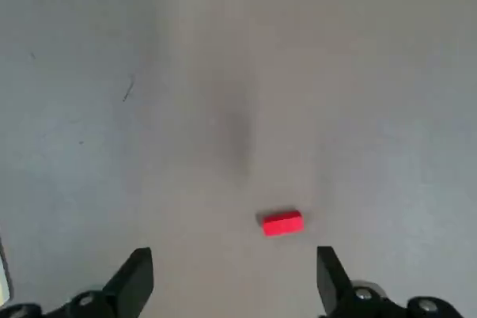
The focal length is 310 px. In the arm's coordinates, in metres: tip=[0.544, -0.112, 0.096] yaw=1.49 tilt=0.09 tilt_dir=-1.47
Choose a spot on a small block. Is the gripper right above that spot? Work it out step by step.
Small block: pixel (284, 223)
Going straight down, the gripper lands at: (254, 197)
Offset right in the image ≈ 0.024 m
Offset up in the image ≈ -0.019 m
Image right, in the arm's axes = (cos(yaw), sin(yaw)) = (cos(1.49), sin(1.49)) = (0.081, 0.997)
Image up, in the arm's axes = (-sin(yaw), cos(yaw)) = (-0.997, 0.081)
Move = offset right × image right + offset up × image up = 0.024 × (0.081, 0.997) + (-0.019) × (-0.997, 0.081) = (0.021, 0.022) m
New position = tip + move = (0.544, -0.112) + (0.021, 0.022) = (0.565, -0.090) m
Length of the move = √(0.021² + 0.022²) = 0.030 m
Lined up (within 0.02 m)? 0.030 ≥ 0.02, so no
